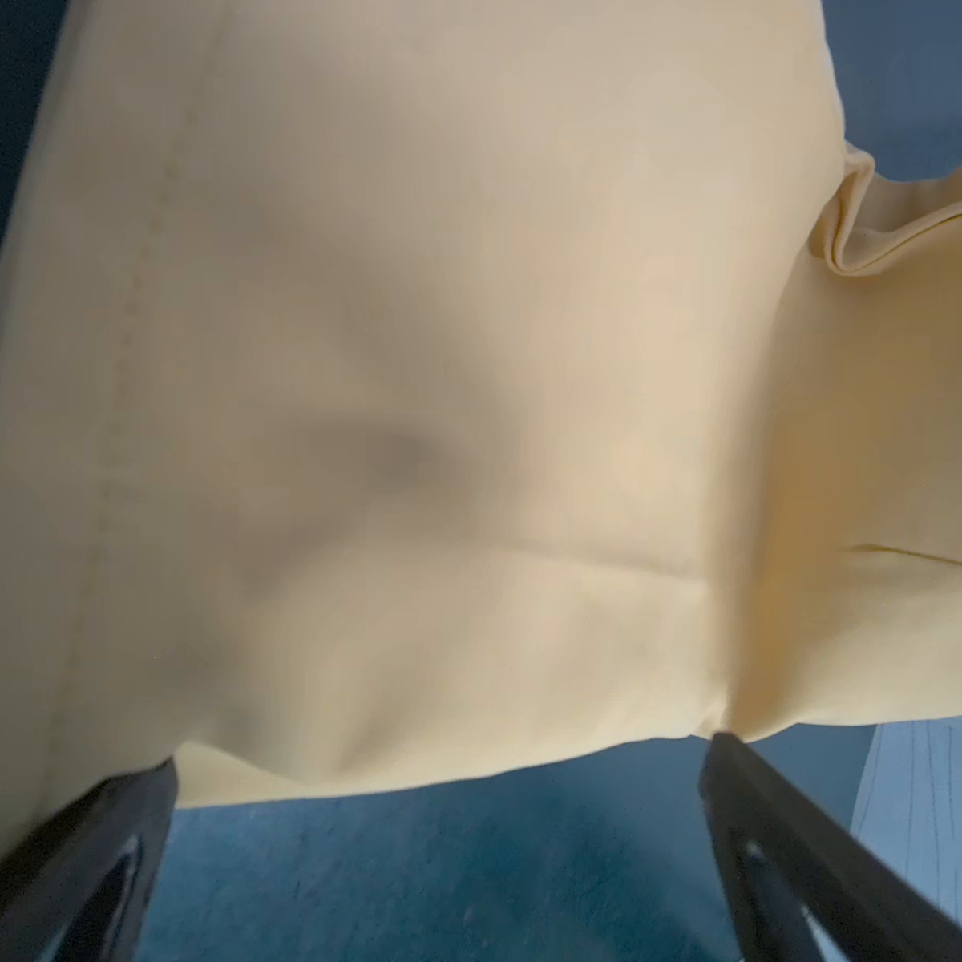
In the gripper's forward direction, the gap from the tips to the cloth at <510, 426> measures two inches.
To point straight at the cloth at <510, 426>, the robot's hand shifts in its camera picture up.
